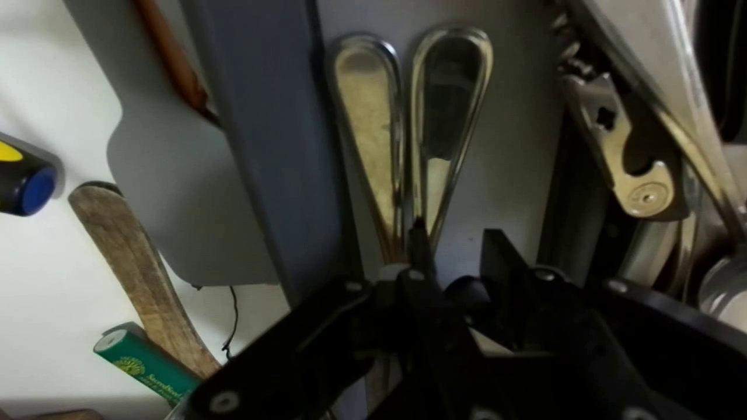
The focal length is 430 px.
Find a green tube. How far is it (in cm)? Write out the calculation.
Pixel: (149, 364)
Opposite edges: (136, 379), (157, 348)
Apparent span = √((157 − 136)² + (379 − 348)²) = 37 px
Physical span ≈ 2.1 cm
Depth = focal length × physical span / apparent span = 430 × 2.1 / 37 = 24.4 cm
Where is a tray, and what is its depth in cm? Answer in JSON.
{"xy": [286, 146], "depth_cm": 12.9}
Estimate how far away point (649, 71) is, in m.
0.118
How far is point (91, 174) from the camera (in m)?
0.180
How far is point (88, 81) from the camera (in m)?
0.155
